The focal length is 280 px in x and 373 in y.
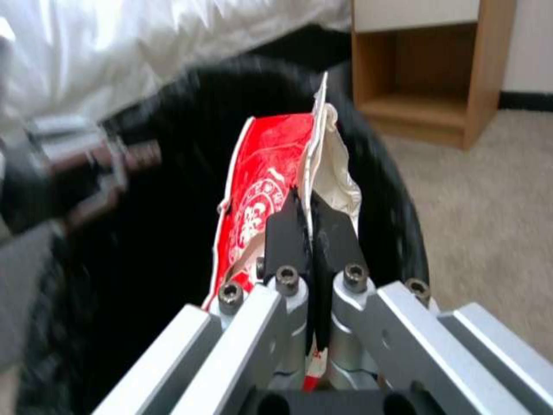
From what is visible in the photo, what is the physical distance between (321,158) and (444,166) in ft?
2.70

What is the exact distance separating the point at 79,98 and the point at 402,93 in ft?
3.56

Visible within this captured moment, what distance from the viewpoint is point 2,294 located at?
0.48 metres

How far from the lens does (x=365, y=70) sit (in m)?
1.07

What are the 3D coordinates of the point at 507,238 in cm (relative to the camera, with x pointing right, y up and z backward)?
(47.9, -4.5, -58.1)

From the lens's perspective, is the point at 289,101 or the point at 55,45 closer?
the point at 289,101

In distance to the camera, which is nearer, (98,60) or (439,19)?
(98,60)

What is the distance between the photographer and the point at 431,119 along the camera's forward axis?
0.90 metres

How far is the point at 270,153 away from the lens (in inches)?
7.13

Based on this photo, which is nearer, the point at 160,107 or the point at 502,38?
the point at 160,107

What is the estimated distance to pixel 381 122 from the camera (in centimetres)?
103.7

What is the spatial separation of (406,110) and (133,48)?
0.86m

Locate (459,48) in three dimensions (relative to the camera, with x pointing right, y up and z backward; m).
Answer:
(0.671, 0.444, -1.024)

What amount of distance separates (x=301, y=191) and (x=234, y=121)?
0.496 ft

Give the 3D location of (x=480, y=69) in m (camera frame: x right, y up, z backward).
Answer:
(0.569, 0.295, -0.782)

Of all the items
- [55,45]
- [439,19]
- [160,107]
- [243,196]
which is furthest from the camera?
[439,19]

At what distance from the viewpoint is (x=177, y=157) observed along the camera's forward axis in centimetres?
26.7

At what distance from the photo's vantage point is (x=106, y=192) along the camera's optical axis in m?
0.21

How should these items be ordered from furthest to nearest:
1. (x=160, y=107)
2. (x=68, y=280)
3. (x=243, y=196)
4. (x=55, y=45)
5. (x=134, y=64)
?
(x=134, y=64) → (x=55, y=45) → (x=160, y=107) → (x=68, y=280) → (x=243, y=196)

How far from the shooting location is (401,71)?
1203 mm

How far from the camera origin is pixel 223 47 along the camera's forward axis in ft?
2.33

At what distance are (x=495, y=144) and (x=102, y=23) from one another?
1052 millimetres

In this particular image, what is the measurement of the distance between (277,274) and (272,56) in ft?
2.83
